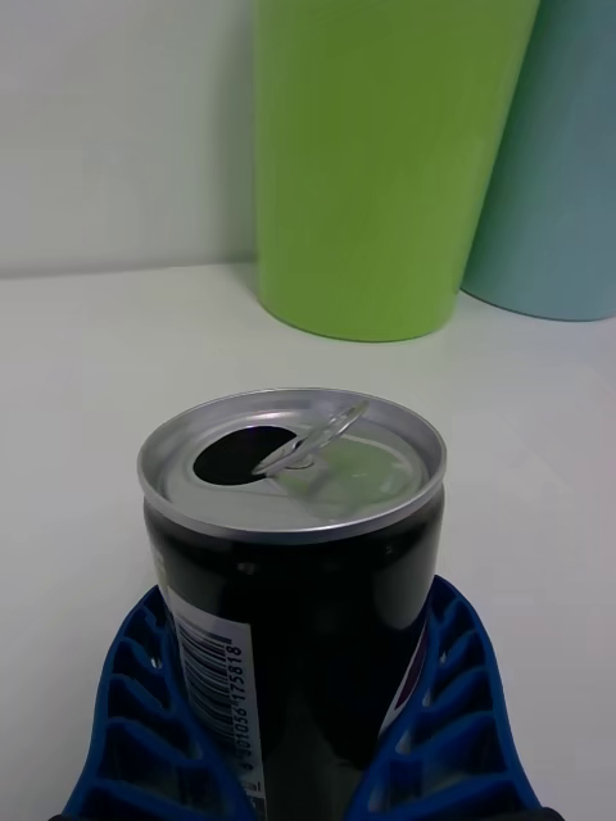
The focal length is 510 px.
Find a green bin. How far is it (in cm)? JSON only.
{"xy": [379, 155], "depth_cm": 26.5}
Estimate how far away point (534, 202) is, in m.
0.34
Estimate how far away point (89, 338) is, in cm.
31.8
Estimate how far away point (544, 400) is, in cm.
29.2
